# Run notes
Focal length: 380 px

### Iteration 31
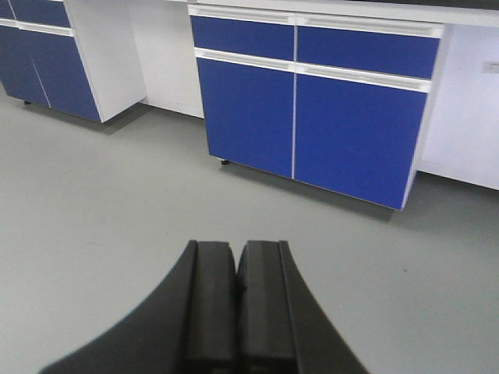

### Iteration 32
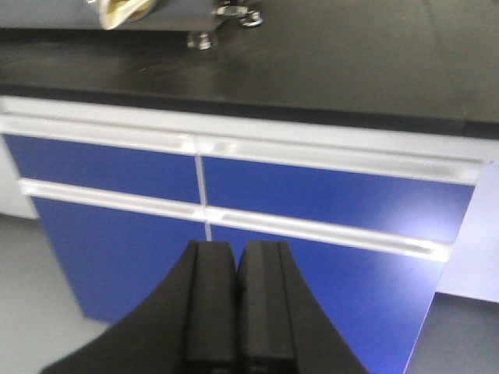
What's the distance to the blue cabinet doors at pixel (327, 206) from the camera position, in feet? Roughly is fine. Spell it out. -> two feet
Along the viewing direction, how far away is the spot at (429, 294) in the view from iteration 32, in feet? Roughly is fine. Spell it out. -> two feet
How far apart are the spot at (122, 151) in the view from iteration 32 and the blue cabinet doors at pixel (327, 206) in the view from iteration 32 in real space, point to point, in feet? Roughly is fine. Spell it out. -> one foot
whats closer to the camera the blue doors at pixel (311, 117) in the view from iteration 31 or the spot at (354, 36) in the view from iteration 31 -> the spot at (354, 36) in the view from iteration 31
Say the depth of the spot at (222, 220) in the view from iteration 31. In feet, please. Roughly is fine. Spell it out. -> five feet
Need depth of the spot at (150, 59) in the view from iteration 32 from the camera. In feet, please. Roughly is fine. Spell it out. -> two feet
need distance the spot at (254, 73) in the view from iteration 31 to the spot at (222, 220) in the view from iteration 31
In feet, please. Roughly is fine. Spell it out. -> two feet
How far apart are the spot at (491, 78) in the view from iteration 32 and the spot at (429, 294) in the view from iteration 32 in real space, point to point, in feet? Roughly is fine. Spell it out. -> one foot
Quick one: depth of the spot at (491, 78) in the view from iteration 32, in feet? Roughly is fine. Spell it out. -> two feet
